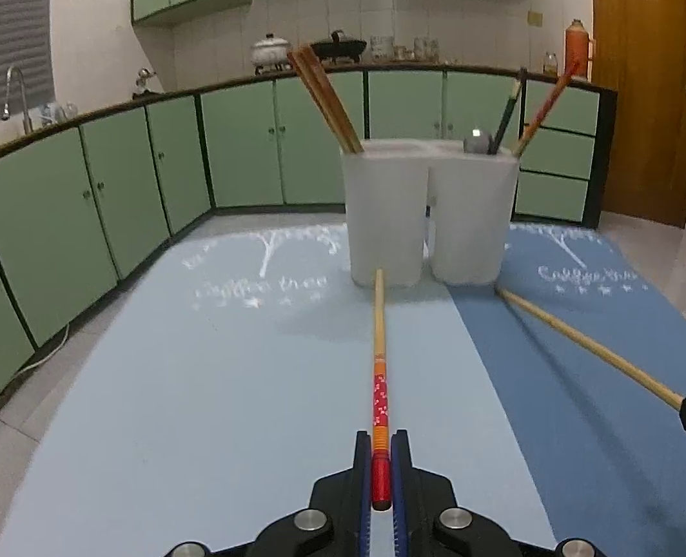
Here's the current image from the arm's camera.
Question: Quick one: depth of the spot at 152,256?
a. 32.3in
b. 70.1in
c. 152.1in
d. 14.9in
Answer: b

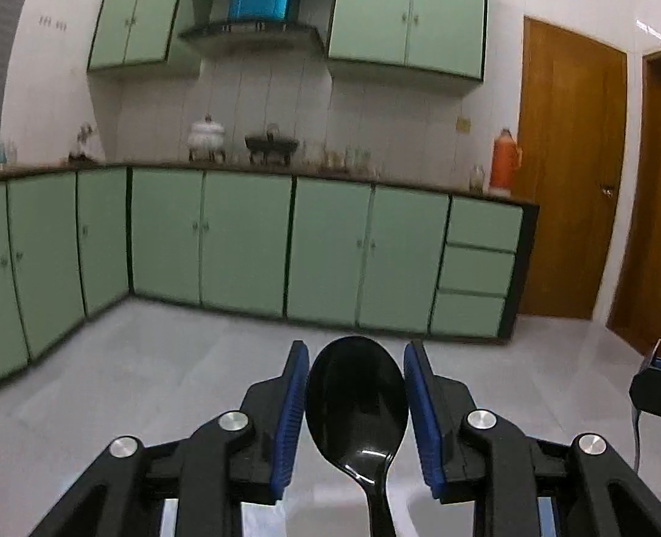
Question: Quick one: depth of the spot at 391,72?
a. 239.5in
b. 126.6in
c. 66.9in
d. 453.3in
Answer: c

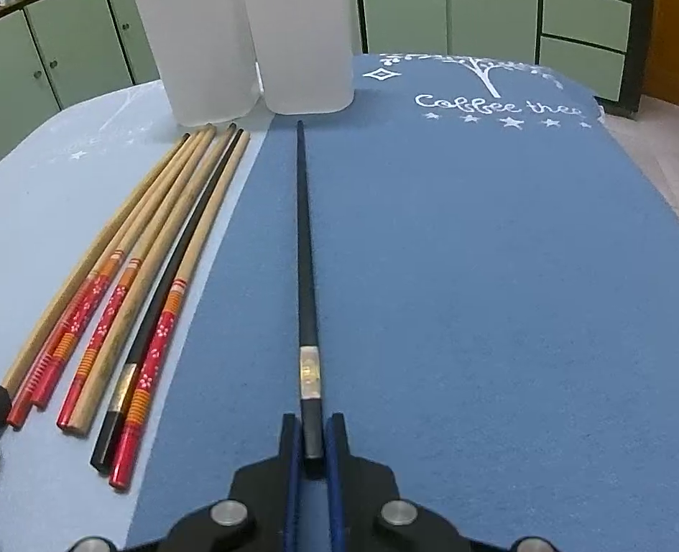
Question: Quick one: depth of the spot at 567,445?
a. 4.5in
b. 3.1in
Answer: a

